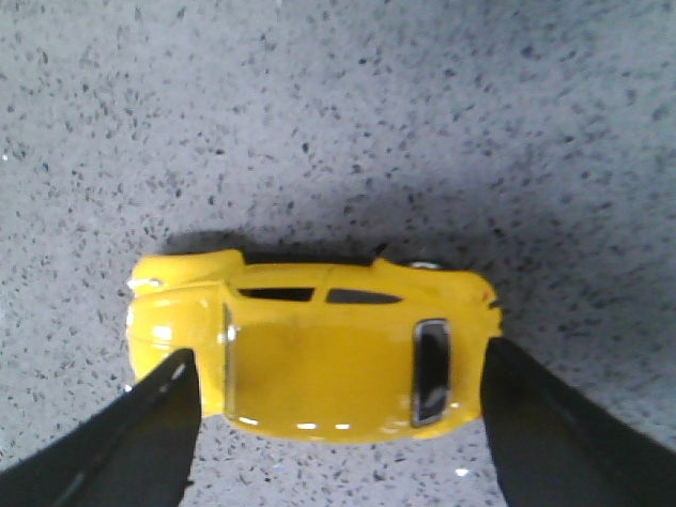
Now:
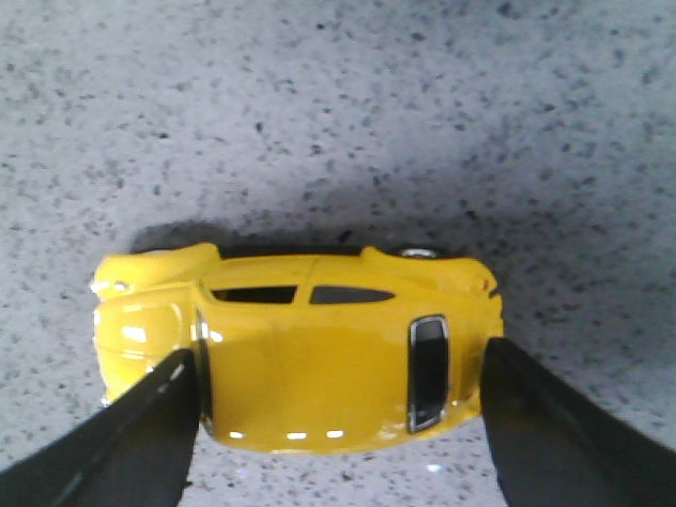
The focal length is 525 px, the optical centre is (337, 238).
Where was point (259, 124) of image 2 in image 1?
[305, 145]
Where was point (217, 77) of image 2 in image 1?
[270, 102]
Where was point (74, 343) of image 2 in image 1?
[124, 337]
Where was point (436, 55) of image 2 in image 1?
[467, 89]
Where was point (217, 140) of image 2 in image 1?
[267, 158]
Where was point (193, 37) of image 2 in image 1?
[249, 67]
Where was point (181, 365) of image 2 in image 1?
on the gripper
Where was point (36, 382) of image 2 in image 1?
[90, 372]
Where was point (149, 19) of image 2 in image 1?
[212, 50]
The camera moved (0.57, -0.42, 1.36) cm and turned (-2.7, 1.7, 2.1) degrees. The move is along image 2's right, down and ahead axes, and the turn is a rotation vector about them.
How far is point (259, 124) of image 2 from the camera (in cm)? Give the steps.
Match in image 1: (305, 145)
Lens distortion: small
With the camera's turn undone = (305, 145) rotated by (2.7, -1.7, -2.1) degrees = (285, 121)
Shift in x = 285 - 259 = 26 px
Pixels from centre = 285 - 337 = -52 px
Depth = (focal length · move right - pixels from centre · move ahead) / shift = (525 · 0.57 - (-52) · 1.36) / 26 = (299.25 - (-70.72)) / 26 = 369.97 / 26 = 14.2 cm
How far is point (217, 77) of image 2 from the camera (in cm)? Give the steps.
Match in image 1: (270, 102)
Lens distortion: small
With the camera's turn undone = (270, 102) rotated by (2.7, -1.7, -2.1) degrees = (248, 77)
Shift in x = 248 - 217 = 31 px
Pixels from centre = 248 - 337 = -89 px
Depth = (focal length · move right - pixels from centre · move ahead) / shift = (525 · 0.57 - (-89) · 1.36) / 31 = (299.25 - (-121.04)) / 31 = 420.29 / 31 = 13.6 cm
